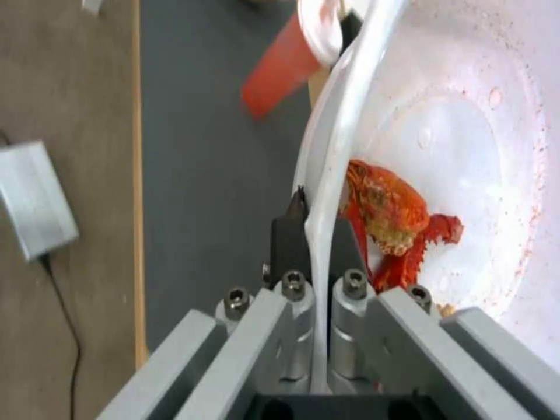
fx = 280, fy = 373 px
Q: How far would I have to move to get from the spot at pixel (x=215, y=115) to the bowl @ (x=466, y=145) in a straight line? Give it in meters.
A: ~0.423 m
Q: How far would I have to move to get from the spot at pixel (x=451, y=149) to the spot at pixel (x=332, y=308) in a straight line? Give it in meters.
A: ~0.141 m
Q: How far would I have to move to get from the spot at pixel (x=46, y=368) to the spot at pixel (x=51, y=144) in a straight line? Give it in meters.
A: ~0.546 m
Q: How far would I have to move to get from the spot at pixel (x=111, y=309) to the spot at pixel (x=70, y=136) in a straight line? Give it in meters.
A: ~0.486 m
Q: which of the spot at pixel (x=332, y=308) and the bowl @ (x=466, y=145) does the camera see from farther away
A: I'd go with the bowl @ (x=466, y=145).
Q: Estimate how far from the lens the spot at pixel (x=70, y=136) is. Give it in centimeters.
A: Its depth is about 100.4 cm.
